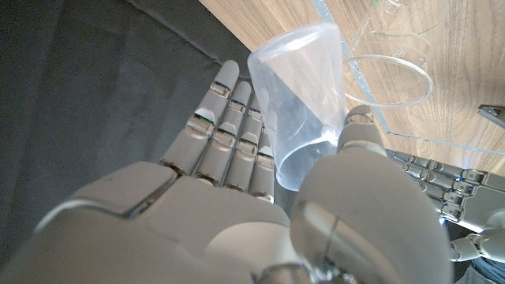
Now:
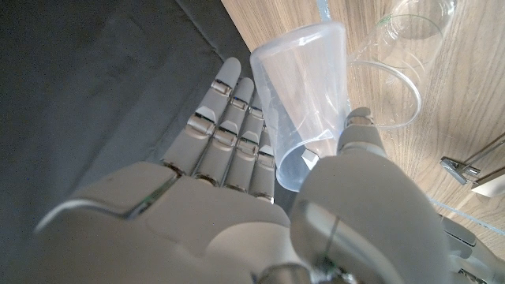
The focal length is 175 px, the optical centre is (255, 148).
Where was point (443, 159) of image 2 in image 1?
[480, 108]
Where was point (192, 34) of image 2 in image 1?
[192, 54]
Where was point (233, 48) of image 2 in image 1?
[233, 52]
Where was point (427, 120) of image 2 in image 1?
[453, 73]
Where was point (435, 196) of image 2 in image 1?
[479, 145]
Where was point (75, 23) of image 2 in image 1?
[96, 82]
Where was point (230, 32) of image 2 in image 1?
[226, 38]
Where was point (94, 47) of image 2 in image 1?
[115, 97]
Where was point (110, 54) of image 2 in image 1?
[130, 98]
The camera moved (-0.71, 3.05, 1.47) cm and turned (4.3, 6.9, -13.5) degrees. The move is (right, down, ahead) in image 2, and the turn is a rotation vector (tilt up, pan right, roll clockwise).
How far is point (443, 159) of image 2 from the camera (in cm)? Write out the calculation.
Same point in image 1: (480, 108)
Lens distortion: small
Corrected for the turn = (480, 108) rotated by (-4.3, -6.9, 13.5) degrees = (432, 170)
Parallax in x = 432 − 443 = -11 px
Pixels from centre = 432 − 255 = 177 px
Depth = (focal length × move right − pixels from centre × move ahead) ÷ parallax = (175 × (-0.71) − 177 × 1.47) ÷ (-11) = (-124.25 − 260.19) ÷ (-11) = -384.44 ÷ (-11) = 34.9 cm
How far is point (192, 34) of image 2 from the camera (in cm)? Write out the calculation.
Same point in image 1: (192, 54)
Lens distortion: small, but non-square pixels can throw off triangulation
Depth by eye ≈ 41.3 cm
